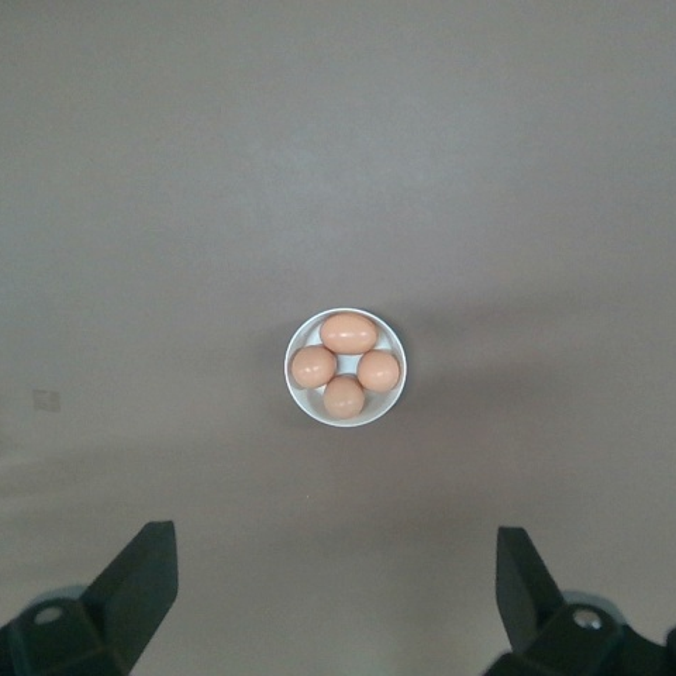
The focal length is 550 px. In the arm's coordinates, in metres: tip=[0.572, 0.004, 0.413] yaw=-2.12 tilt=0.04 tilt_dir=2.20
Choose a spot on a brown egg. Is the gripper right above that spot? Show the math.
Brown egg: pixel (344, 397)
Where the gripper would land: (369, 342)
Error right in the image ≈ -0.025 m
Error up in the image ≈ -0.051 m
Image right, in the arm's axes = (cos(yaw), sin(yaw)) = (cos(-2.12), sin(-2.12)) = (-0.522, -0.853)
Image up, in the arm's axes = (-sin(yaw), cos(yaw)) = (0.853, -0.522)
Move = error right × image right + error up × image up = -0.025 × (-0.522, -0.853) + (-0.051) × (0.853, -0.522) = (-0.030, 0.048) m
New position = tip + move = (0.572, 0.004) + (-0.030, 0.048) = (0.542, 0.052) m
Distance to move = √((-0.030)² + 0.048²) = 0.057 m
Lined up (within 0.02 m)? 0.057 ≥ 0.02, so no
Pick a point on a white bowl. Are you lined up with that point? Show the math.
White bowl: pixel (310, 400)
Where the gripper would land: (369, 342)
Error right in the image ≈ -0.060 m
Error up in the image ≈ -0.059 m
Image right, in the arm's axes = (cos(yaw), sin(yaw)) = (cos(-2.12), sin(-2.12)) = (-0.522, -0.853)
Image up, in the arm's axes = (-sin(yaw), cos(yaw)) = (0.853, -0.522)
Move = error right × image right + error up × image up = -0.060 × (-0.522, -0.853) + (-0.059) × (0.853, -0.522) = (-0.019, 0.082) m
New position = tip + move = (0.572, 0.004) + (-0.019, 0.082) = (0.553, 0.086) m
Distance to move = √((-0.019)² + 0.082²) = 0.084 m
Lined up (within 0.02 m)? 0.084 ≥ 0.02, so no
